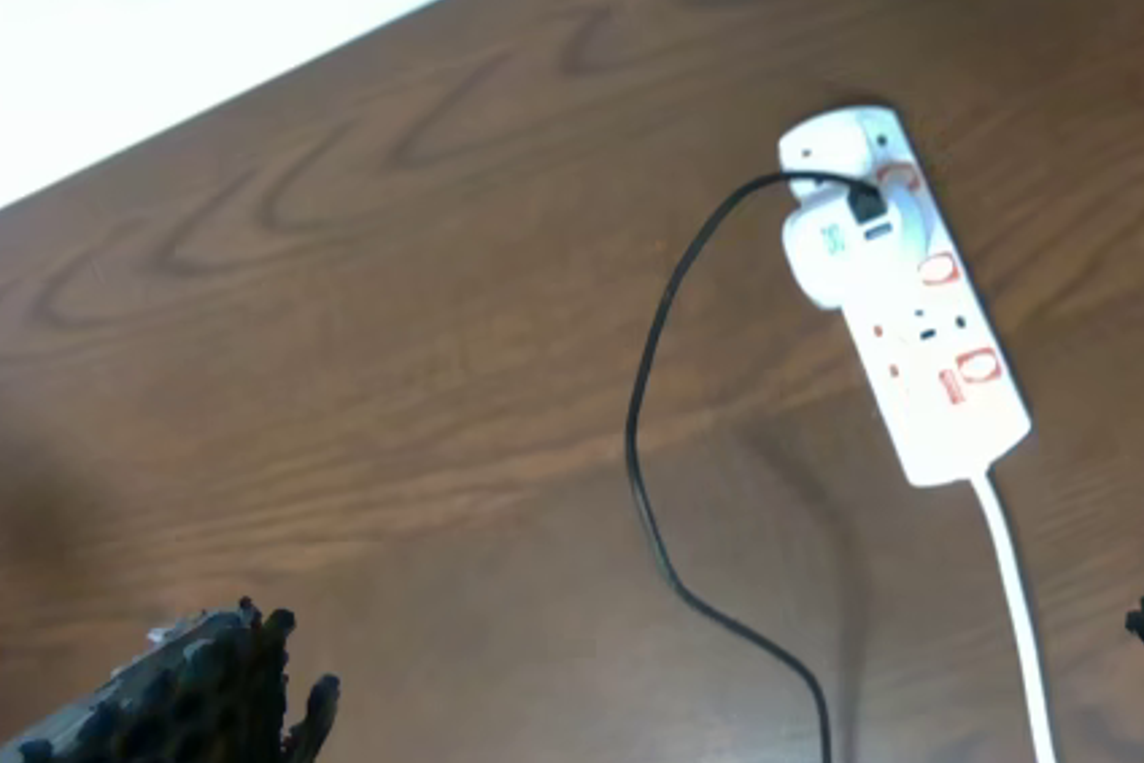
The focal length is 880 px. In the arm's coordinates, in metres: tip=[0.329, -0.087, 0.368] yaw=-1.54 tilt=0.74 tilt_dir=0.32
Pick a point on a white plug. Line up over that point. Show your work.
White plug: at (875, 260)
Where the gripper would land: (879, 595)
Offset right in the picture ≈ 0.010 m
Offset up in the picture ≈ 0.162 m
Picture right, in the arm's axes = (cos(yaw), sin(yaw)) = (cos(-1.54), sin(-1.54)) = (0.031, -1.000)
Picture up, in the arm's axes = (-sin(yaw), cos(yaw)) = (1.000, 0.031)
Move = offset right × picture right + offset up × picture up = 0.010 × (0.031, -1.000) + 0.162 × (1.000, 0.031) = (0.162, -0.005) m
Target = tip + move = (0.329, -0.087) + (0.162, -0.005) = (0.491, -0.092) m
Length of the move = √(0.162² + (-0.005)²) = 0.162 m
Already lined up (within 0.02 m)? 0.162 ≥ 0.02, so no
